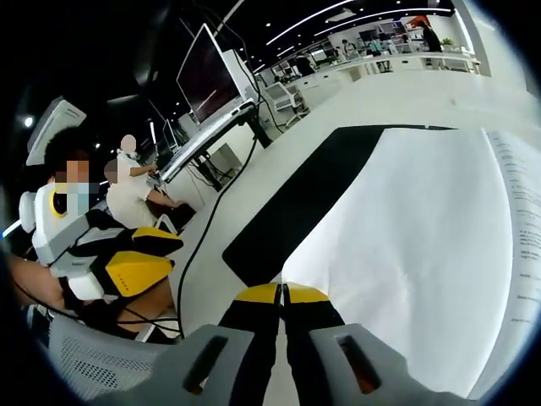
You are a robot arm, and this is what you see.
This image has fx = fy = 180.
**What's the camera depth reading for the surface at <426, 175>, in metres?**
0.136 m

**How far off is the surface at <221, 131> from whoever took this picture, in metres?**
0.346 m

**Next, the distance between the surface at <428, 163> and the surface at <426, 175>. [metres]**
0.022 m

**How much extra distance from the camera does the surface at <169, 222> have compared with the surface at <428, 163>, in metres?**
0.977 m

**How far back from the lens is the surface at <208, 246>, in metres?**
0.260 m

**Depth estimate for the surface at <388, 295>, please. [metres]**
0.092 m

